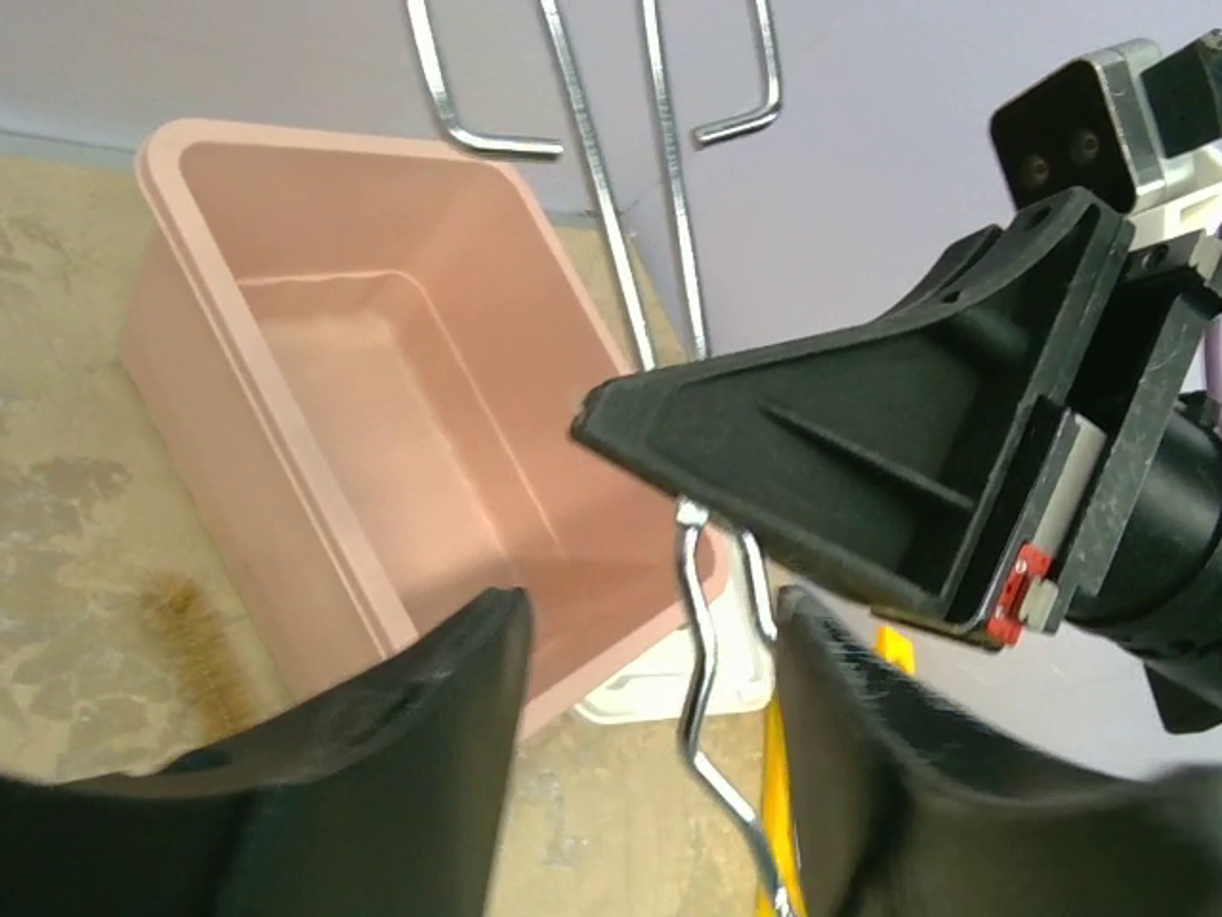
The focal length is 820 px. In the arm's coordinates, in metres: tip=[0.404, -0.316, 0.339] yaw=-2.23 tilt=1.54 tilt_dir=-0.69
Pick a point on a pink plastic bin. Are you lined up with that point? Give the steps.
Pink plastic bin: at (367, 342)
Spot straight below the gripper: (122, 900)
Gap right in the picture ≈ 0.008 m
Gap up in the picture ≈ 0.325 m
Picture right, in the arm's axes = (cos(yaw), sin(yaw)) = (cos(-2.23), sin(-2.23)) = (-0.612, -0.790)
Picture up, in the arm's axes = (-sin(yaw), cos(yaw)) = (0.790, -0.612)
Move = gap right × picture right + gap up × picture up = 0.008 × (-0.612, -0.790) + 0.325 × (0.790, -0.612) = (0.252, -0.205) m
New position = tip + move = (0.404, -0.316) + (0.252, -0.205) = (0.656, -0.521) m
Distance to move = √(0.252² + (-0.205)²) = 0.325 m
Lined up (within 0.02 m)? 0.325 ≥ 0.02, so no
